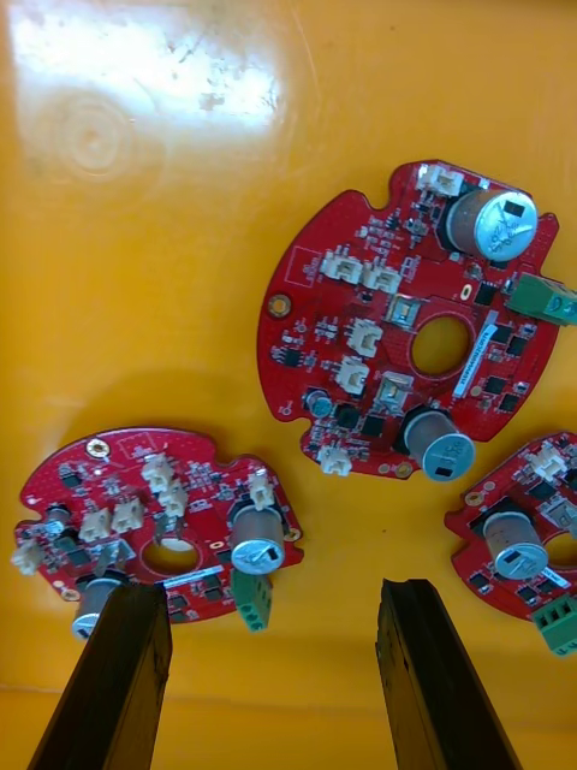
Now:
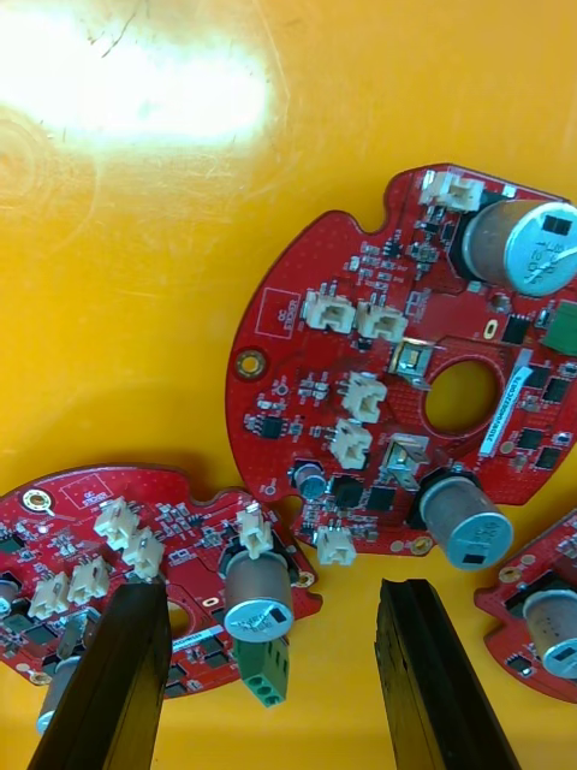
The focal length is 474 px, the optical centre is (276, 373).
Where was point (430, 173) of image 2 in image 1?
[424, 166]
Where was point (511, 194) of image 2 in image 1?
[485, 186]
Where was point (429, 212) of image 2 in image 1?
[422, 196]
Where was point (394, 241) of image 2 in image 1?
[395, 216]
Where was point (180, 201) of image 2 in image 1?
[230, 177]
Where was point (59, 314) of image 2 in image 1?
[127, 262]
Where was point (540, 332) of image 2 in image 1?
[505, 297]
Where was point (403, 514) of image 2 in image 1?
[390, 440]
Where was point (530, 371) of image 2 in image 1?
[496, 328]
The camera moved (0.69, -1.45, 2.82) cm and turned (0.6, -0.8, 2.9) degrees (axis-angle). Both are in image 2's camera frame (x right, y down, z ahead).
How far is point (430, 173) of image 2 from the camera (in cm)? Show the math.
Match in image 1: (424, 166)
Lens distortion: small
Corrected for the turn = (424, 166) rotated by (-0.6, 0.8, -2.9) degrees = (420, 164)
Shift in x = 420 - 430 = -10 px
Pixels from centre = 420 - 276 = 144 px
Depth = (focal length * move right - pixels from centre * move ahead) / shift = (474 * 0.69 - 144 * 2.82) / (-10) = (327.06 - 406.08) / (-10) = -79.02 / (-10) = 7.9 cm
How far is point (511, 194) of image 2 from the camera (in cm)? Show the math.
Match in image 1: (485, 186)
Lens distortion: small
Corrected for the turn = (485, 186) rotated by (-0.6, 0.8, -2.9) degrees = (482, 180)
Shift in x = 482 - 511 = -29 px
Pixels from centre = 482 - 276 = 206 px
Depth = (focal length * move right - pixels from centre * move ahead) / shift = (474 * 0.69 - 206 * 2.82) / (-29) = (327.06 - 580.92) / (-29) = -253.86 / (-29) = 8.8 cm
